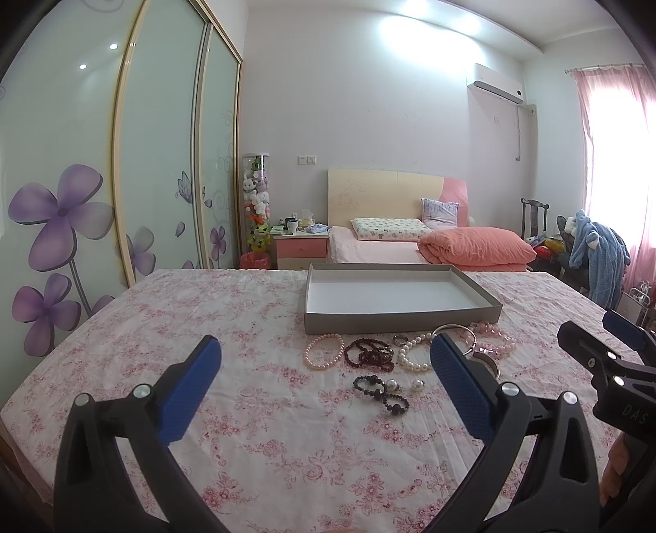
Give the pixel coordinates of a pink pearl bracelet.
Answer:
(324, 351)

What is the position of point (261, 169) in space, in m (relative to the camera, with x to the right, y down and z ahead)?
(-0.579, -0.869, 2.067)

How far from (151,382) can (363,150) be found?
243.9cm

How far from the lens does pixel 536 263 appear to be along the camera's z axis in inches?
71.96

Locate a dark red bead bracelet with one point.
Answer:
(369, 355)

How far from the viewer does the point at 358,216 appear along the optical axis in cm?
235.4

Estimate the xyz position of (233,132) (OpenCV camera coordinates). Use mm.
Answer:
(-881, -1280, 2022)

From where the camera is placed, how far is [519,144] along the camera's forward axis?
2.20 meters

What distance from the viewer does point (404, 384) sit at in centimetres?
25.3

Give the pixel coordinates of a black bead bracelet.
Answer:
(381, 394)

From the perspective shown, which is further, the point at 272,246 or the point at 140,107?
the point at 272,246

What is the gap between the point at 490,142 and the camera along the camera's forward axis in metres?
2.20

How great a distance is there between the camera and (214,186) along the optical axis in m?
1.73

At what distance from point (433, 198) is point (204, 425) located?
259.8 cm

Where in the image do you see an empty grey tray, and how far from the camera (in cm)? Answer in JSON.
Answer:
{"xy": [402, 324], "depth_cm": 34.3}

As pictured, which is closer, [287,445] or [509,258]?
[287,445]

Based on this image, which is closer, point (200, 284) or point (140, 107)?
point (200, 284)

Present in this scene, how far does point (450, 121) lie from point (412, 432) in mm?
2874

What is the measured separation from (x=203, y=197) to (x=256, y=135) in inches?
38.92

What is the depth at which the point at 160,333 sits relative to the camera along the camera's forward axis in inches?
12.49

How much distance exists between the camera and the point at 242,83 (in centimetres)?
191.6
